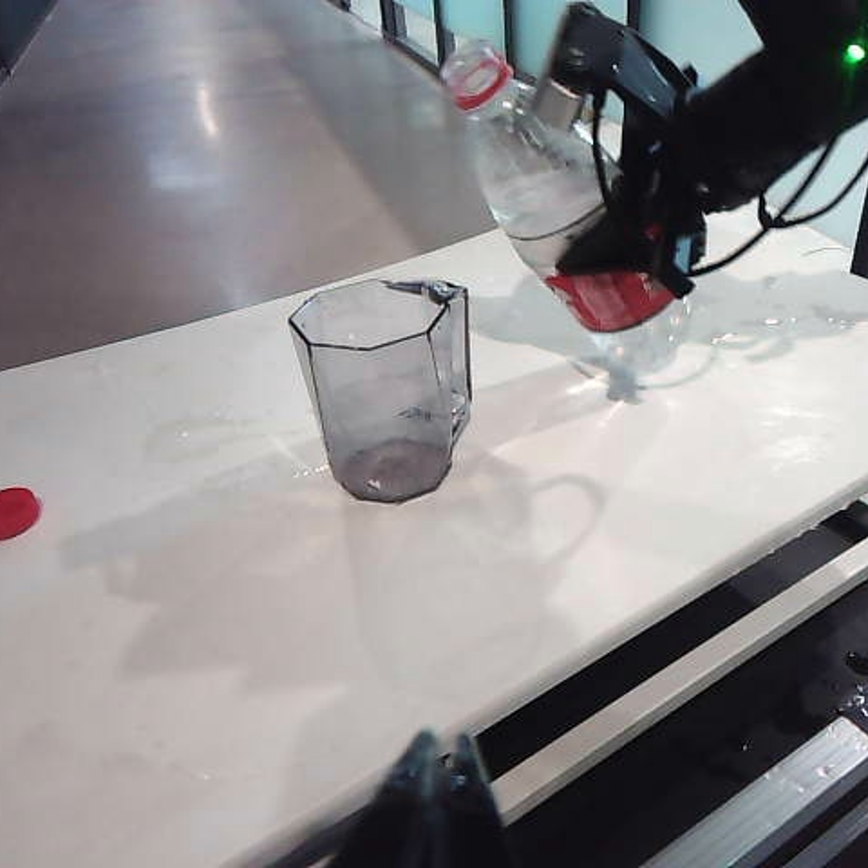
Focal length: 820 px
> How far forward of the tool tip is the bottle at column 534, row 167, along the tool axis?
about 41.4 centimeters
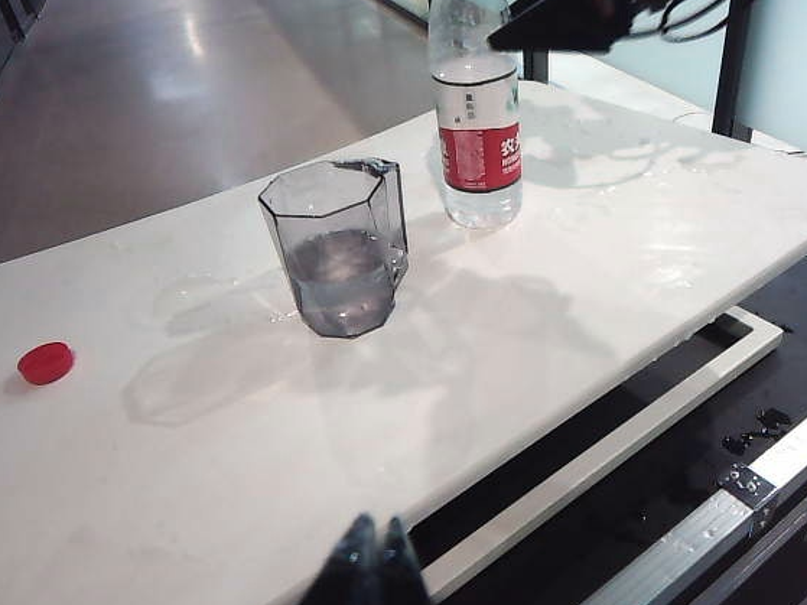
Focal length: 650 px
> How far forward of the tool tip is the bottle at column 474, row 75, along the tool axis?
about 42.8 centimeters
